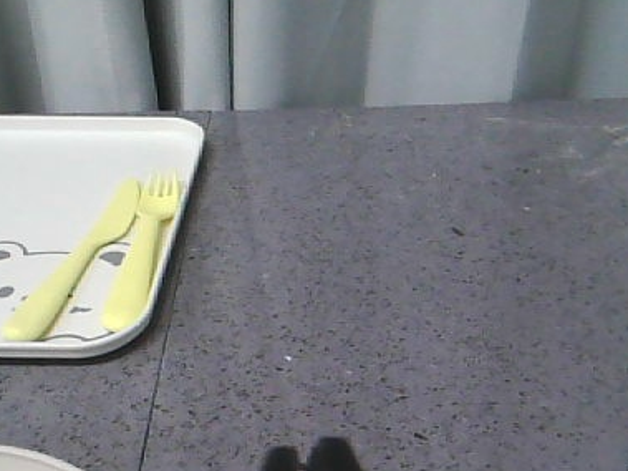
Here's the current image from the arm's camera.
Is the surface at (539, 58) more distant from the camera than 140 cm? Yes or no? no
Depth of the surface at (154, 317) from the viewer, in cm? 43.7 cm
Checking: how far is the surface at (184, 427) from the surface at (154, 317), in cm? 8.5 cm
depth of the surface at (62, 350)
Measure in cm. 39.6 cm
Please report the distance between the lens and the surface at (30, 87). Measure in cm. 69.0 cm
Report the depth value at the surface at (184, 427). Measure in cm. 36.9 cm
